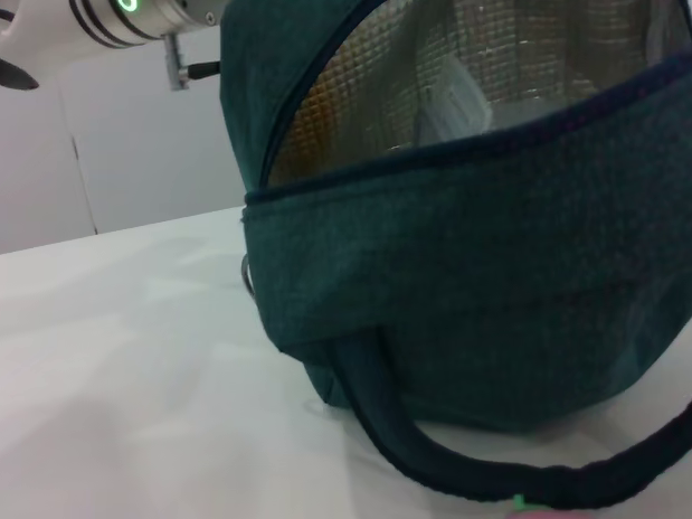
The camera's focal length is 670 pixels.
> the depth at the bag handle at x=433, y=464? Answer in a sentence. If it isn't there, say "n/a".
The picture puts the bag handle at x=433, y=464 at a depth of 0.259m.
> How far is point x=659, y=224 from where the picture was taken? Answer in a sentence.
Point x=659, y=224 is at a depth of 0.221m.
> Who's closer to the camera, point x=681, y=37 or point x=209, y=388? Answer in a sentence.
Looking at point x=681, y=37 and point x=209, y=388, what sits nearer the lens is point x=681, y=37.
